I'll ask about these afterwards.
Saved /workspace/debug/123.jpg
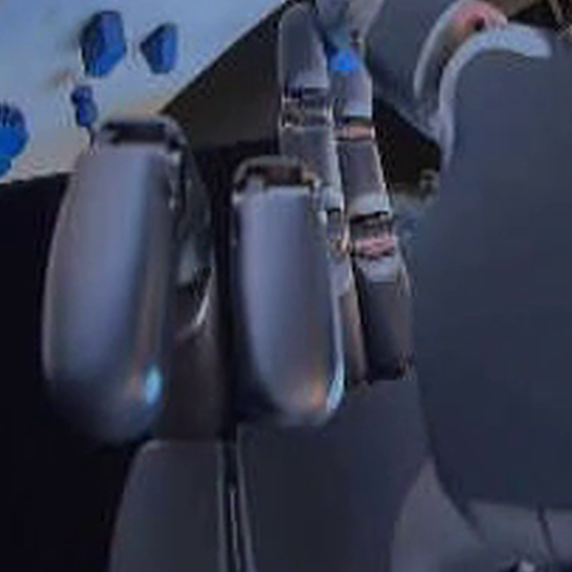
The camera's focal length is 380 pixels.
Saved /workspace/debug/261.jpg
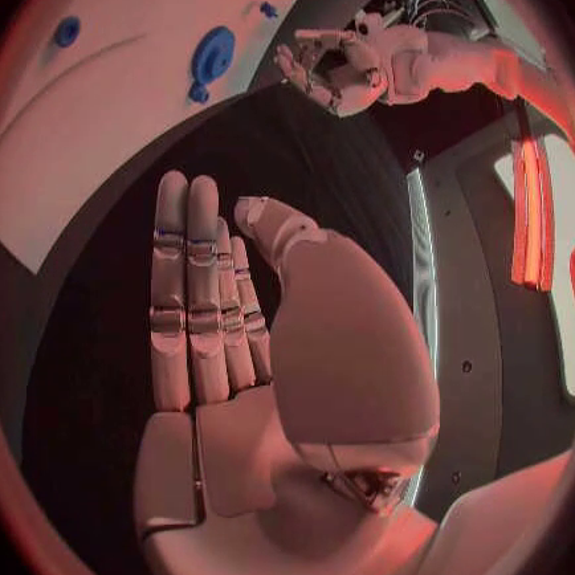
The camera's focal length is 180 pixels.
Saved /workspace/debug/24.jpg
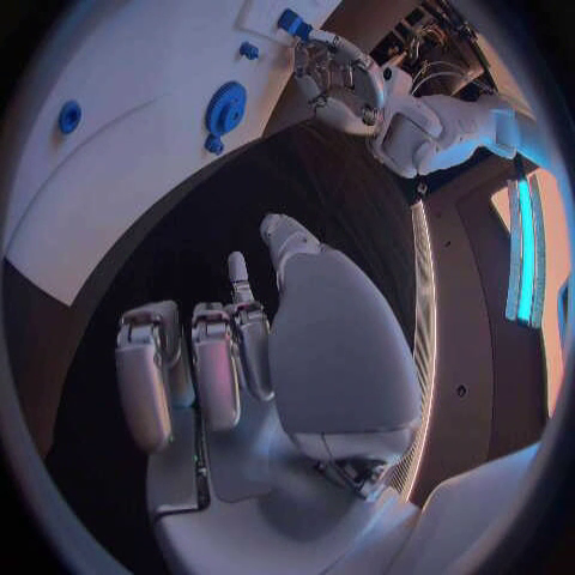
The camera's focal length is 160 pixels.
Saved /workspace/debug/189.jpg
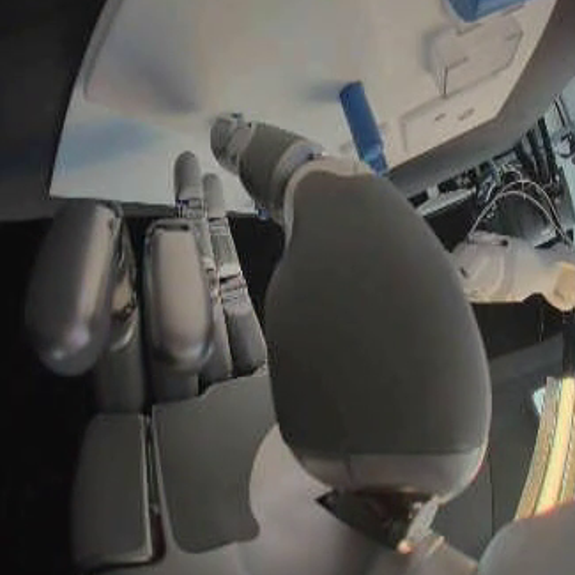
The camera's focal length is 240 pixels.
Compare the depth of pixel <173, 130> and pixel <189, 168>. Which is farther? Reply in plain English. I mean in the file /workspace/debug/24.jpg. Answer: It's pixel <189, 168>.
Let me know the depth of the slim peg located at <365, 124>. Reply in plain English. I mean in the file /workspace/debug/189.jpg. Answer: That's 117 millimeters.
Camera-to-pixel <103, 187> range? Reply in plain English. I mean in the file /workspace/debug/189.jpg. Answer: Looks like 152 millimeters.
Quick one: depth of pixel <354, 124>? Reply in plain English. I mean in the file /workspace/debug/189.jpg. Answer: It's 119 millimeters away.
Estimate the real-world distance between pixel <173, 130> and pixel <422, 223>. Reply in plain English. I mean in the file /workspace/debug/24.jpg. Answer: Around 3001 millimeters, point to point.
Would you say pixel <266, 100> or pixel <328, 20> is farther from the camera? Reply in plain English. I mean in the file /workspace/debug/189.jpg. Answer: It's pixel <266, 100>.
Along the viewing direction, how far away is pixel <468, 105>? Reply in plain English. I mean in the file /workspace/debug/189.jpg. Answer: Depth: 187 millimeters.
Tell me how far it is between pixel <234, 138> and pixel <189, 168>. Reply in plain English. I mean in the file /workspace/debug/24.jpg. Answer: Looks like 93 millimeters.
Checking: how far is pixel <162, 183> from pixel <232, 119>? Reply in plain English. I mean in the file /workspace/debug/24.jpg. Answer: roughly 109 millimeters
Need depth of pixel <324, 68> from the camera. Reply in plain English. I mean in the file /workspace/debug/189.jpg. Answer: Roughly 114 millimeters from the viewpoint.
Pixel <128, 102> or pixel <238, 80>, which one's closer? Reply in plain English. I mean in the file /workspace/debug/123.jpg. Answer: Pixel <128, 102> is closest.
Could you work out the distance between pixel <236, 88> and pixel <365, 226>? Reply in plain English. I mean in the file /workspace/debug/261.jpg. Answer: Roughly 1101 millimeters in a straight line.
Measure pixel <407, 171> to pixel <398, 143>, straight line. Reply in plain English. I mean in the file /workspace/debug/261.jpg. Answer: Around 425 millimeters, point to point.
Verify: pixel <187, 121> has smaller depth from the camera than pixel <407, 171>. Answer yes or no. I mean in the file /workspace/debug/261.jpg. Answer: yes
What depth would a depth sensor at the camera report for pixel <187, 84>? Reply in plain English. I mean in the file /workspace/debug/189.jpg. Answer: It's about 94 millimeters away.
